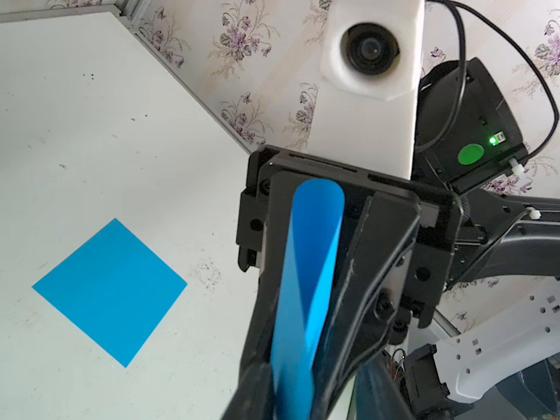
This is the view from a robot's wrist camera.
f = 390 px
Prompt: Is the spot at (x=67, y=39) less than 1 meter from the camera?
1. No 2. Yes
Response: 2.

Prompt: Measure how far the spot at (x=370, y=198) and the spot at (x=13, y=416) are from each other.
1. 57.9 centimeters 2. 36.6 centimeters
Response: 2.

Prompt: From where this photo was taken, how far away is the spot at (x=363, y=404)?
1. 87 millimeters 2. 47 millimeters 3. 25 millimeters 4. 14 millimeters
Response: 1.

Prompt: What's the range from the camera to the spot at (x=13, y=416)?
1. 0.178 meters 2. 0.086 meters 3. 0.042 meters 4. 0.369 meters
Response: 4.

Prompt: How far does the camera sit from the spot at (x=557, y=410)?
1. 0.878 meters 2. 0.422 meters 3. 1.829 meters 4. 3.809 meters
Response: 1.

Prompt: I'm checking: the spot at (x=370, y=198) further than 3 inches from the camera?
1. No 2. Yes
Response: 2.

